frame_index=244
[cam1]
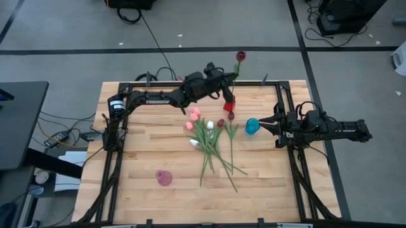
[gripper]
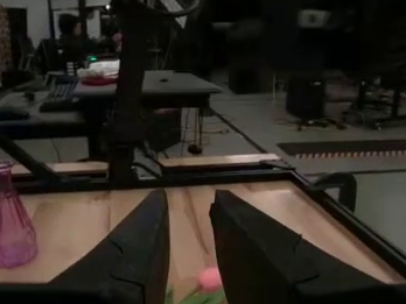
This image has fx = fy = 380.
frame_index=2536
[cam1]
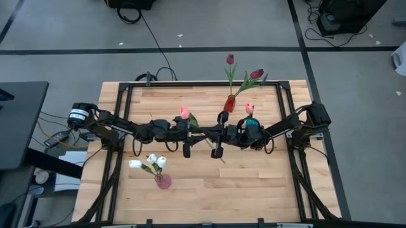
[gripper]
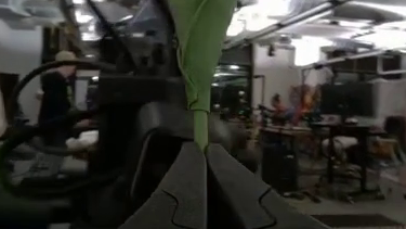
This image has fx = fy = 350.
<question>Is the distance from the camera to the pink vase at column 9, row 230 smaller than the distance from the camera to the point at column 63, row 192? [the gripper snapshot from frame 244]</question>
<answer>yes</answer>
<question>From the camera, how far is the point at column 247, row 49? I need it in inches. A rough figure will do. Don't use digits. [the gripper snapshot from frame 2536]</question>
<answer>two hundred twenty-six inches</answer>
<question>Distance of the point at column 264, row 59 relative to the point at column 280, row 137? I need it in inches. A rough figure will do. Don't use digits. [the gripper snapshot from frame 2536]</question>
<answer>fifty-two inches</answer>
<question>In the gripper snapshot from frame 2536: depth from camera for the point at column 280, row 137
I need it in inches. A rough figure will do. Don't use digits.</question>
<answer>two hundred five inches</answer>
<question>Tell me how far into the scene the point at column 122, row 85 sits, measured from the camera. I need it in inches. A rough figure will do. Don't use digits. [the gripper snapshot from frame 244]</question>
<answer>twenty-six inches</answer>
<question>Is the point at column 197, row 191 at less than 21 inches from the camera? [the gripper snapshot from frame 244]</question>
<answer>no</answer>
